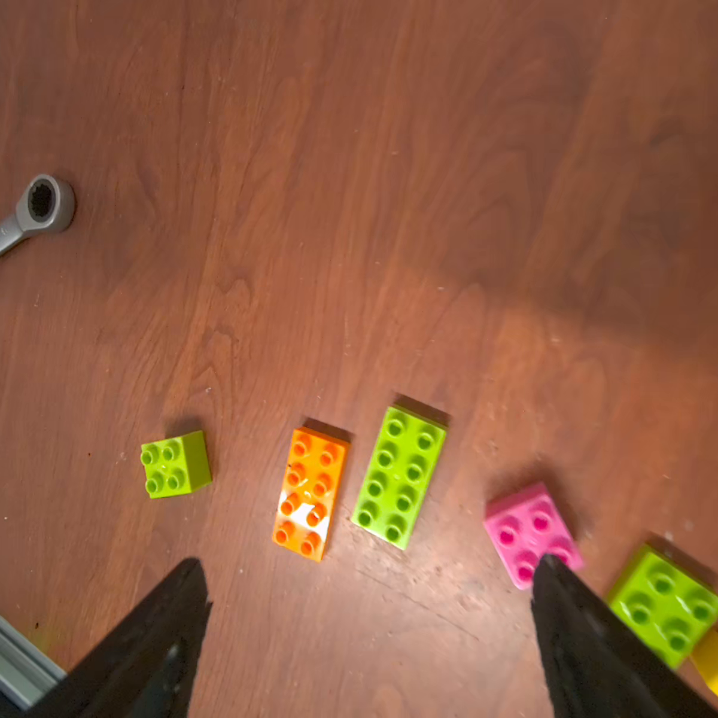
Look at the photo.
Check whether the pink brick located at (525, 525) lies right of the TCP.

yes

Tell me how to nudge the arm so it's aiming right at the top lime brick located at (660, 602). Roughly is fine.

5in to the right, 3in down

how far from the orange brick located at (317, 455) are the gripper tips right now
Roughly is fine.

5in

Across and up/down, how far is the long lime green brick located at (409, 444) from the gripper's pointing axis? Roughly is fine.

1in to the right, 2in down

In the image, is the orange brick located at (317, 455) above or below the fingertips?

above

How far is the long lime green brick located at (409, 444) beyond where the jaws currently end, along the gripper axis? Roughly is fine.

4in

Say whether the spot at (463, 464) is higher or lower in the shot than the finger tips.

higher

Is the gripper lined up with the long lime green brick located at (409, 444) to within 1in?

no

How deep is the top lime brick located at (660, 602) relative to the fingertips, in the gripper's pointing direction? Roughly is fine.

2in

